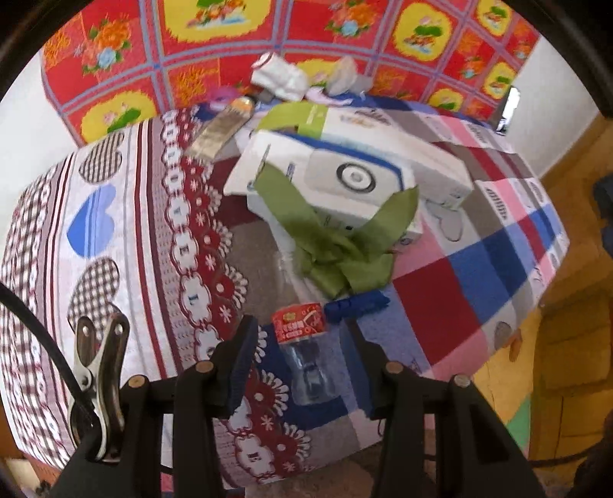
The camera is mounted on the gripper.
how far the small blue scrap seen at column 356, row 305 from the red label seen at column 299, row 323
Give it in cm. Leave out the unit.
5.3
Next, the distance between pixel column 389, row 319 and the flattened tube seen at column 222, row 126. Give it in cm. Leave out the unit.
26.1
does the small blue scrap seen at column 356, row 305 exceed 30cm in distance from the camera
(Y/N)
N.
Is the round emblem seen at column 345, row 176 nearer to the camera than the flattened tube seen at column 222, row 126, or the other way round?
round emblem
Need the farther of the crumpled green ribbon seen at column 337, row 245 and pixel column 232, row 347 from the camera.
crumpled green ribbon seen at column 337, row 245
Farther one, pixel column 355, row 153 or the red label seen at column 299, row 323?
pixel column 355, row 153
